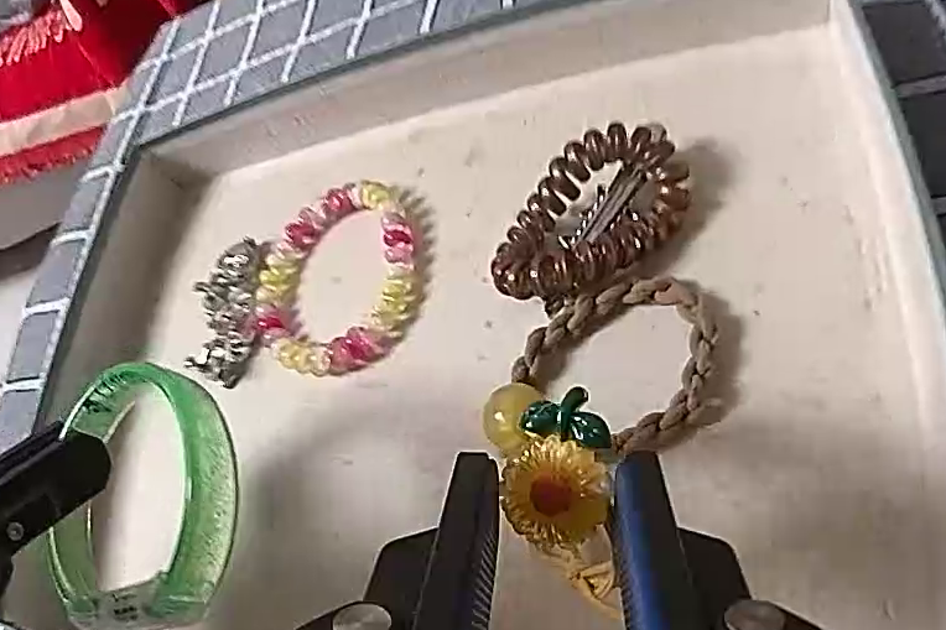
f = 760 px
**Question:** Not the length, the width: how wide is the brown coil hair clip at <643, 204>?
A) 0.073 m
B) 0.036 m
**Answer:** B

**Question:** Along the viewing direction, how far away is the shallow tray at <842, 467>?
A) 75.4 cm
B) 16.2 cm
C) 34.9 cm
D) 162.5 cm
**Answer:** B

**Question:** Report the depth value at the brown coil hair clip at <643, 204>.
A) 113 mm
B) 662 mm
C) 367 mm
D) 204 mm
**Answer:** D

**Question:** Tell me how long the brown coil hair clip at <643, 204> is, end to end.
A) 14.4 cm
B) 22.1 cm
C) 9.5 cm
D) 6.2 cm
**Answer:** D

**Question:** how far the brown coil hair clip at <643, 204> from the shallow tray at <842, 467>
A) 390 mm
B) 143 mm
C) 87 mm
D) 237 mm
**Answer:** C

